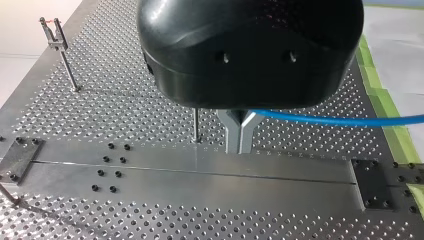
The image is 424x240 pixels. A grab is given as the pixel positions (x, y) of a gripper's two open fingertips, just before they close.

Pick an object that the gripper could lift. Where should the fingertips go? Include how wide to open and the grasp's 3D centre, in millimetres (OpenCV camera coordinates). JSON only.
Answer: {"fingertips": [[37, 34], [70, 35]], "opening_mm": 63, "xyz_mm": [-306, -175, 581]}

